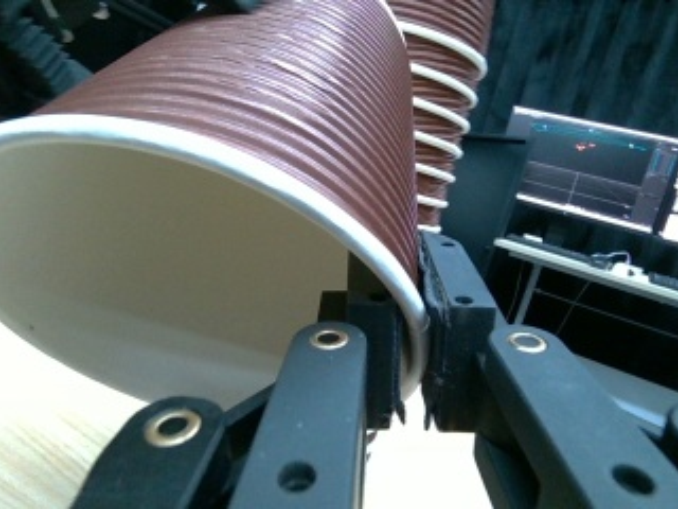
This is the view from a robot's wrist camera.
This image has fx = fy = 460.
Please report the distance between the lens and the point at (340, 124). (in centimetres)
About 8.4 cm from the camera.
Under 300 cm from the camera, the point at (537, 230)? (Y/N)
Y.
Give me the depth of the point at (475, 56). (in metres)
Its depth is about 0.211 m.
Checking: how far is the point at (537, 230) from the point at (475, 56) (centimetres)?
They're about 179.6 cm apart.
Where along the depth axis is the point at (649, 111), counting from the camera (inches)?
The depth is 70.0 in.
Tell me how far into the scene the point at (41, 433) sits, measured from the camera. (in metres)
Somewhere near 0.275 m.
